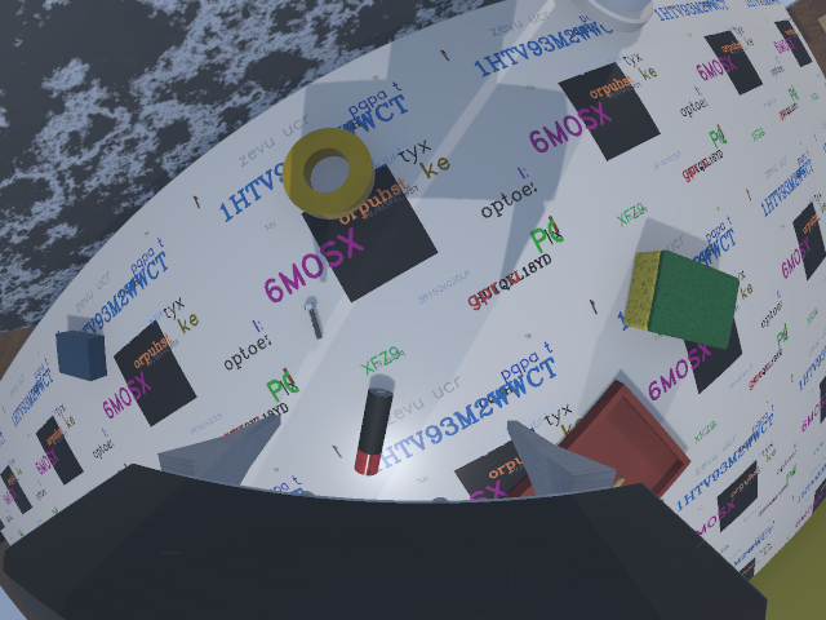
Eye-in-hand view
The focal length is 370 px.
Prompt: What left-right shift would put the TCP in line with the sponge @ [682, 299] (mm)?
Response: 204 millimeters right

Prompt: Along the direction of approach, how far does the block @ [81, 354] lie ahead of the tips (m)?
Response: 0.072 meters

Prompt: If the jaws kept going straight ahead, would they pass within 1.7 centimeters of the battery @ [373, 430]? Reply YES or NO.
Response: NO

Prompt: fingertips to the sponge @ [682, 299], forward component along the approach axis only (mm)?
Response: 58 millimeters

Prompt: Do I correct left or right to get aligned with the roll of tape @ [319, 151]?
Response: left

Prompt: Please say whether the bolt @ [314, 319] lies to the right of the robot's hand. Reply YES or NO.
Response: NO

